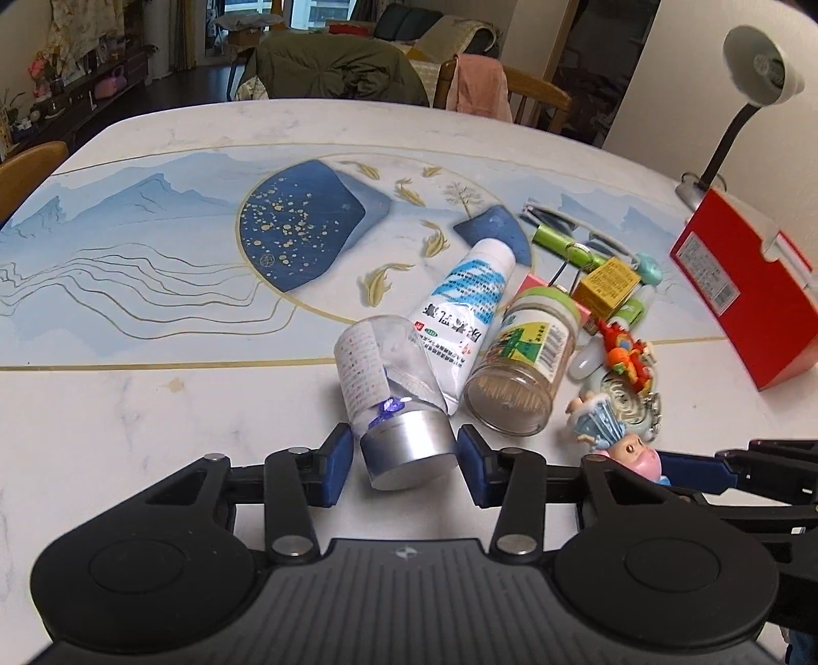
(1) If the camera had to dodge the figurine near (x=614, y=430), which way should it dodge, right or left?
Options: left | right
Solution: left
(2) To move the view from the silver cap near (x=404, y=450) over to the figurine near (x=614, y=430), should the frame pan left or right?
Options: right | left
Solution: right
